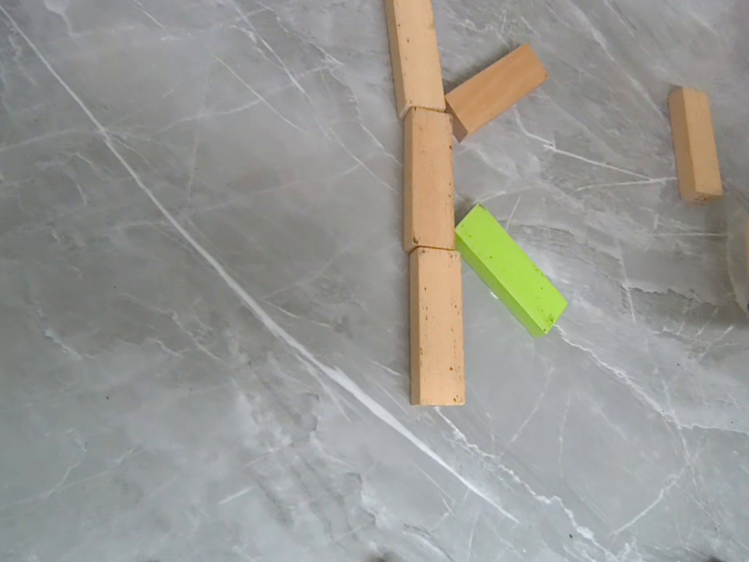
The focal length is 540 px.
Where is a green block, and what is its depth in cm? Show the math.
Position in the image: (500, 262)
Endpoints: (462, 219), (554, 323)
Apparent size = sqrt((554 - 462)^2 + (323 - 219)^2) = 139 px
Physical size: about 7.5 cm
Distance = focal length * physical size / apparent size = 540 * 7.5 / 139 = 29.1 cm
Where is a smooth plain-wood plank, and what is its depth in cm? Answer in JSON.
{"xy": [494, 89], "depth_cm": 31.9}
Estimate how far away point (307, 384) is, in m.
0.256
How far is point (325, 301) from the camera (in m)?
0.268
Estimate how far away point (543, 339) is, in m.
0.311
